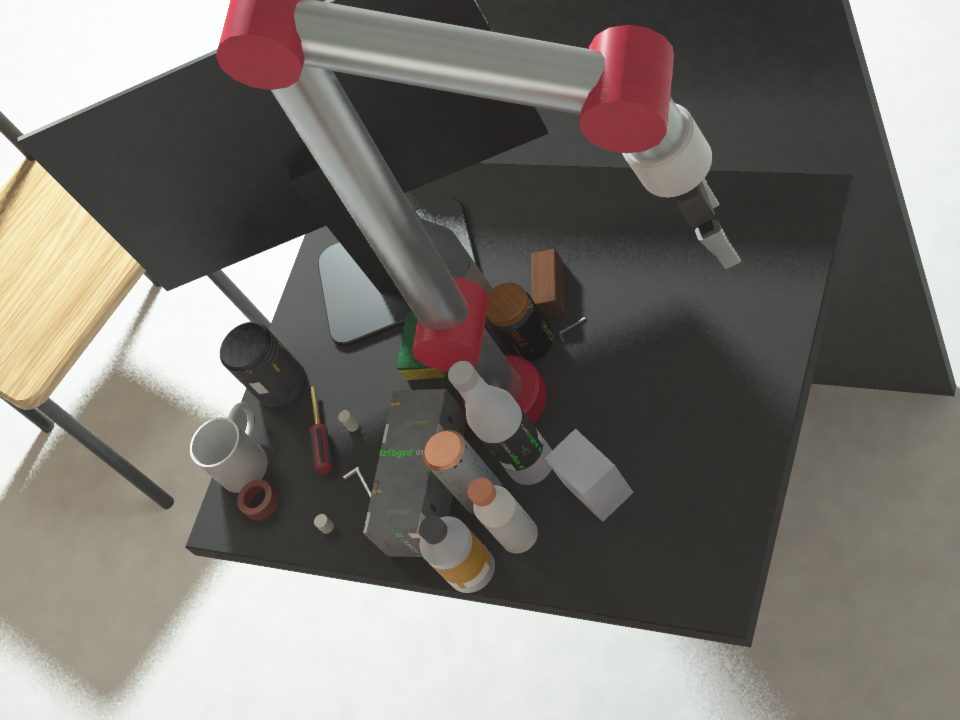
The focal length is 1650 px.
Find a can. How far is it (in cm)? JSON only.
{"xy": [262, 364], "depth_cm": 211.0}
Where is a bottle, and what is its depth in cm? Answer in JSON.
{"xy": [502, 426], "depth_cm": 187.8}
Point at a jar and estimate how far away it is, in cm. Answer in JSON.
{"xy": [519, 322], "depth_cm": 200.7}
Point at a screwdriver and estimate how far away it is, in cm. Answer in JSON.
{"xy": [319, 440], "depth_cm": 211.1}
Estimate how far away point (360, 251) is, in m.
2.129
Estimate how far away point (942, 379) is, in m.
2.647
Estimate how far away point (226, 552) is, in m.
2.110
